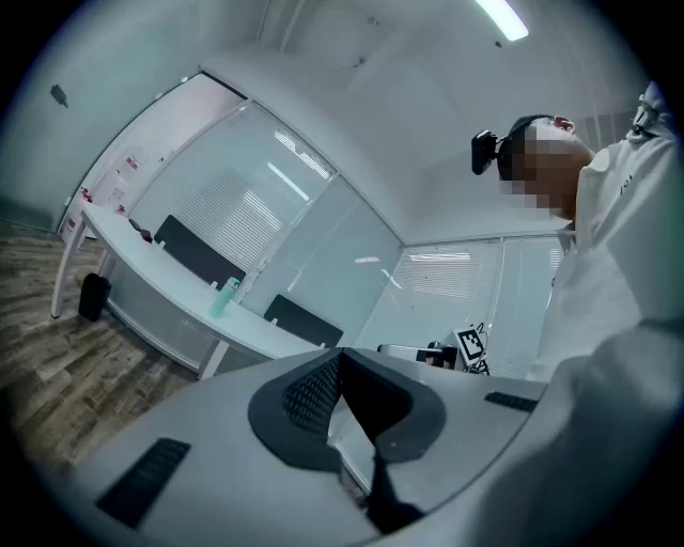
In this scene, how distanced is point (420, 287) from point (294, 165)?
176.4cm

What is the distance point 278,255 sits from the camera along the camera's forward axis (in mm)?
1350

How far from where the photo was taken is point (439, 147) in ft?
5.884

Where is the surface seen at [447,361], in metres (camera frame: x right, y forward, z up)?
(0.171, 0.212, -0.147)

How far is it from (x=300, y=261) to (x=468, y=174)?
2.625 m

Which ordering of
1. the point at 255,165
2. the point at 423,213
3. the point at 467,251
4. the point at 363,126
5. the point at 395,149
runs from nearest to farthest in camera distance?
the point at 255,165 < the point at 467,251 < the point at 363,126 < the point at 395,149 < the point at 423,213

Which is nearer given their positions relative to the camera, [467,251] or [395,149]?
[467,251]

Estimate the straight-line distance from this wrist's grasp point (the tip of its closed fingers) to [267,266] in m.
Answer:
1.358

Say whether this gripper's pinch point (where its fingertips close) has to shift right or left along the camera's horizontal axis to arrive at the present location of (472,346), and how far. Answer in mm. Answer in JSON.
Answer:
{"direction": "right", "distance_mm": 214}

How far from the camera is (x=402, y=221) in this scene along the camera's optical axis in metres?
2.061

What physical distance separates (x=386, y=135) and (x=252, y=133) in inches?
64.92

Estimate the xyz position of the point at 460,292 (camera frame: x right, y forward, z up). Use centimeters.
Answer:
(102.9, 120.6, -18.4)

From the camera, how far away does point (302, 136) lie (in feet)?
4.457

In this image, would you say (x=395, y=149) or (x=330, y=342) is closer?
(x=330, y=342)

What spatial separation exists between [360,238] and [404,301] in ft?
2.713

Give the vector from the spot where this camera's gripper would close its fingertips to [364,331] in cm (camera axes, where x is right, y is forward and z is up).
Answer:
(26.3, 164.2, -63.8)

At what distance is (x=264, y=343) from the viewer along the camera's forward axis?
82.5 cm

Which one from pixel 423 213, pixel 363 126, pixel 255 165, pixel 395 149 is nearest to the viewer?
pixel 255 165

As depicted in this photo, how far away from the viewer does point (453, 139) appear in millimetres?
1574

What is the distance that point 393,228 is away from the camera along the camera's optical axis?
1981 mm

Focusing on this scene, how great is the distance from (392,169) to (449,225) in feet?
3.607

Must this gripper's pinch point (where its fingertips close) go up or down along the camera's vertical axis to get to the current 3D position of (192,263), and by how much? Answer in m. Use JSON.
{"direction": "up", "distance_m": 0.112}

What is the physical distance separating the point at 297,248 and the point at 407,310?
121.7 cm

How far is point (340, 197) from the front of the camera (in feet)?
5.330

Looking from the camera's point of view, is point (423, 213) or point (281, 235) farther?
point (423, 213)

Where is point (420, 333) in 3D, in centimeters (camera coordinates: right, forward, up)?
(69.1, 126.8, -54.9)

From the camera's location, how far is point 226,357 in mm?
1198
